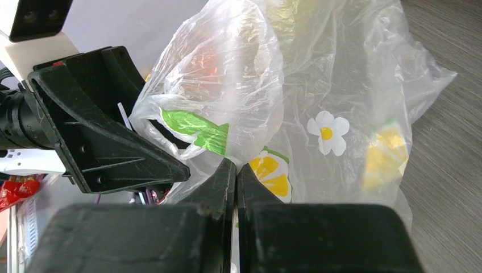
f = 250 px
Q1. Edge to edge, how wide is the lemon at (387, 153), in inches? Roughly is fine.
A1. Around 2 in, I'd say.

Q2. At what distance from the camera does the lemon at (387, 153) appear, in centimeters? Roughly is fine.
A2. It's 34 cm away.

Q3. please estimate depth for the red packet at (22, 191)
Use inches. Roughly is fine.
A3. 28 in from the camera.

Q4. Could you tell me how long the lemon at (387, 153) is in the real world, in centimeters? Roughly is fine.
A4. 9 cm, roughly.

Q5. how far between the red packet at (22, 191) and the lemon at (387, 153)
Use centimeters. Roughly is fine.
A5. About 93 cm, straight-line.

